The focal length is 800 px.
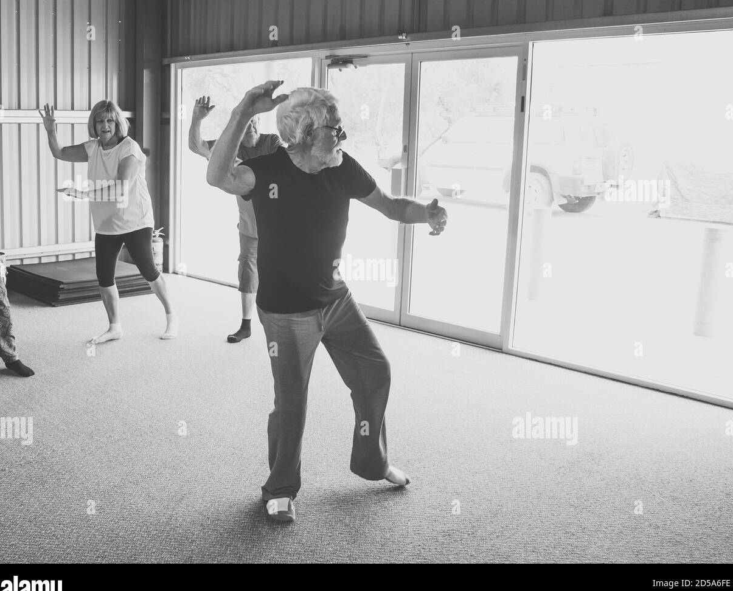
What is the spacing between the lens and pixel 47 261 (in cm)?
799

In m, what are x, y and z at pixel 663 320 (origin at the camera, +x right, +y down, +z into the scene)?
(2.43, 0.21, 6.54)

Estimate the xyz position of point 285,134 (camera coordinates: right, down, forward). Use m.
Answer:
(-0.30, -0.59, 2.92)

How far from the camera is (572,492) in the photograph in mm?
3516

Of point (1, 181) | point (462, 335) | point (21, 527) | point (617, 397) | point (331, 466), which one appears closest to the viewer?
point (21, 527)

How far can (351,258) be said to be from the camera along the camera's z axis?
280 inches

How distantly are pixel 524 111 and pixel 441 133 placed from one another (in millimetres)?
903

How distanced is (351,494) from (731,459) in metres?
1.94

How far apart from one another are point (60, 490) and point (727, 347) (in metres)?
4.79

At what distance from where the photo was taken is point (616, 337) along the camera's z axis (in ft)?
20.5

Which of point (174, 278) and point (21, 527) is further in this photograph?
point (174, 278)

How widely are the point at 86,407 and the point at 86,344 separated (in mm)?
1345

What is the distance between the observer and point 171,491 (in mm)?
3409

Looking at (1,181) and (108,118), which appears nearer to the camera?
(108,118)

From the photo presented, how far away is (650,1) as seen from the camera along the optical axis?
471 cm

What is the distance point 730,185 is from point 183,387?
432 centimetres

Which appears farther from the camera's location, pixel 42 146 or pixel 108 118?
pixel 42 146

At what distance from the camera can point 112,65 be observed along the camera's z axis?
8.21 m

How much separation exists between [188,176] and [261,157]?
5.93 meters

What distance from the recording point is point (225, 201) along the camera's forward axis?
8980mm

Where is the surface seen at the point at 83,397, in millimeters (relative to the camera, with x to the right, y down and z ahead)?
(-1628, 589, 4577)

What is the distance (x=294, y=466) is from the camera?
3.17m

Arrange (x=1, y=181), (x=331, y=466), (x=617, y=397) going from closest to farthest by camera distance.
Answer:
(x=331, y=466), (x=617, y=397), (x=1, y=181)
